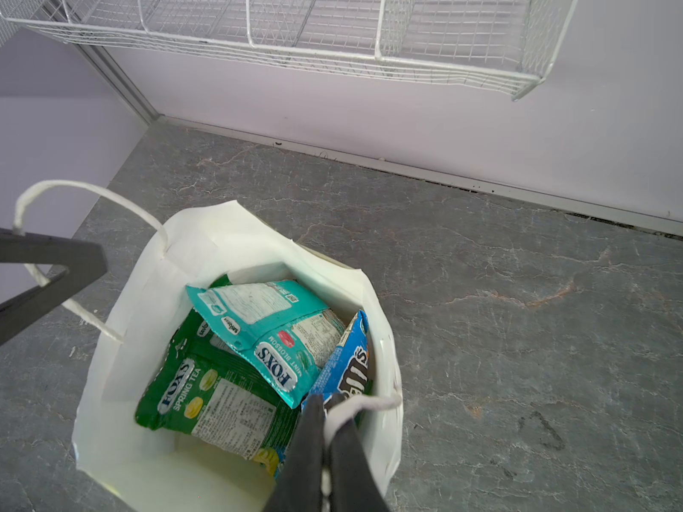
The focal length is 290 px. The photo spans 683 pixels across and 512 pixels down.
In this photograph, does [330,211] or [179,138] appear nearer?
[330,211]

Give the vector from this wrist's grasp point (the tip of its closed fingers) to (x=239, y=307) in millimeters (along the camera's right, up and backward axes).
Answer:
(-58, 19, -80)

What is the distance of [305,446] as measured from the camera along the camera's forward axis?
7.1 cm

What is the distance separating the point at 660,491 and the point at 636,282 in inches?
8.99

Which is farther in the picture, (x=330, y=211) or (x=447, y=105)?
(x=330, y=211)

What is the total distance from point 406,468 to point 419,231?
311 millimetres

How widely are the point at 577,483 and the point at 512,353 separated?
13.7cm

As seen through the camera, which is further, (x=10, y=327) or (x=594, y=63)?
(x=594, y=63)

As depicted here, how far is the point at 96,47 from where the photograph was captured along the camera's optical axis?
0.540 m

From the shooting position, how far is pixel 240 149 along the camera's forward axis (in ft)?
1.950

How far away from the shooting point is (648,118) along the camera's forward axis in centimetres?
32.4

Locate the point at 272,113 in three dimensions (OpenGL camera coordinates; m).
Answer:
(-0.130, 0.246, -0.519)

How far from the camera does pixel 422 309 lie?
43.8 cm

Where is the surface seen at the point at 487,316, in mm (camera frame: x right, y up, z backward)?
(206, -80, -427)

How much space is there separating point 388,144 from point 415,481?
449mm

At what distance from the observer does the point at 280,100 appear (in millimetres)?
484

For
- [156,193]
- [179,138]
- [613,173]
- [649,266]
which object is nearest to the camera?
[613,173]

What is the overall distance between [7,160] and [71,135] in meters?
0.113

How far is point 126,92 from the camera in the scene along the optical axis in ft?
2.011

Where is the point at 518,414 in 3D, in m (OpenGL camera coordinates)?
(0.220, -0.185, -0.382)

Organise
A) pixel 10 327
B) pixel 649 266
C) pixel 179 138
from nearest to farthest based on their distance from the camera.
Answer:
1. pixel 10 327
2. pixel 649 266
3. pixel 179 138

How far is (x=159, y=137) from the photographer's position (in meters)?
0.636

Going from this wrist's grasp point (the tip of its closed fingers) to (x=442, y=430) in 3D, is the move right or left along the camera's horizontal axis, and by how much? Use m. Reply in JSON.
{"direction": "right", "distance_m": 0.134}

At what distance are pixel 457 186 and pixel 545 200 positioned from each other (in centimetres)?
12.6

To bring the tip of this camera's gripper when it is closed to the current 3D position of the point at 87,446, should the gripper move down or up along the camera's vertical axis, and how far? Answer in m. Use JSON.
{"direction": "down", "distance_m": 0.056}

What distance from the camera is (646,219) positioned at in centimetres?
43.5

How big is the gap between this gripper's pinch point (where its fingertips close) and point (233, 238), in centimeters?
12.8
